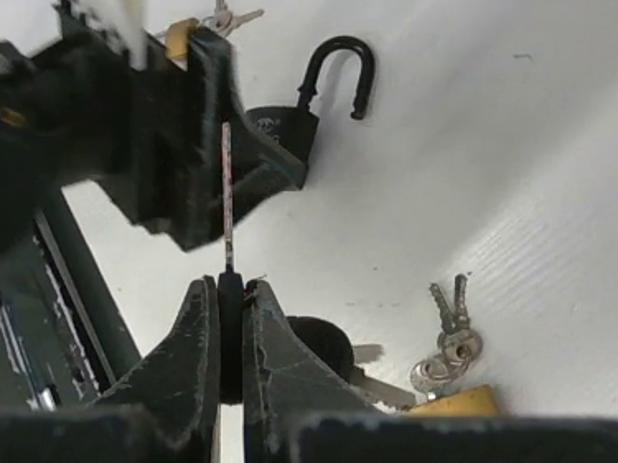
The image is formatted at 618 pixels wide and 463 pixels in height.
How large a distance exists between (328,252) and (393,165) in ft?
0.207

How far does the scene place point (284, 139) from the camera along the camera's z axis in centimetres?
38.5

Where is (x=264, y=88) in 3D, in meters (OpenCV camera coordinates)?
(-0.031, -0.098, 0.439)

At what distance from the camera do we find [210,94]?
0.246 metres

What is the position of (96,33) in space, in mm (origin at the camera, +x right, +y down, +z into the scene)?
(-86, -80, 252)

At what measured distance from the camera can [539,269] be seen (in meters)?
0.322

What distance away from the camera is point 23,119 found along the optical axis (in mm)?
170

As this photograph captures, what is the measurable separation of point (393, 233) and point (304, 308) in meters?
0.070

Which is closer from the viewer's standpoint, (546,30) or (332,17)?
(546,30)

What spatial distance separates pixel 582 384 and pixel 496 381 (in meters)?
0.038

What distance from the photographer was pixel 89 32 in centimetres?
25.6

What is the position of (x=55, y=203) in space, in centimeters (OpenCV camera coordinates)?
(-22.2, -2.4, 54.4)

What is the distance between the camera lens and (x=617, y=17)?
0.328m

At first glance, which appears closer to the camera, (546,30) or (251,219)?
(546,30)

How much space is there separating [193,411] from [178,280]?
0.377 metres

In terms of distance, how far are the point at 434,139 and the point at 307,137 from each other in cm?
7.5

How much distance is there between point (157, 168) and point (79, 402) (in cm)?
27.5

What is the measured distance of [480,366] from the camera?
1.071ft

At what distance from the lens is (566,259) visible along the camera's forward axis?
1.041 feet

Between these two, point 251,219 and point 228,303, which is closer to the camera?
point 228,303

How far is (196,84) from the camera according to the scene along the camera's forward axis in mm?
249

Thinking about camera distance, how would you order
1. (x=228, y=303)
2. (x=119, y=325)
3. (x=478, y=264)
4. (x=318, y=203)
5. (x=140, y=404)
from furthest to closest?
1. (x=119, y=325)
2. (x=318, y=203)
3. (x=478, y=264)
4. (x=228, y=303)
5. (x=140, y=404)

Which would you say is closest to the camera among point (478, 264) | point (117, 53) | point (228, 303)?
point (228, 303)
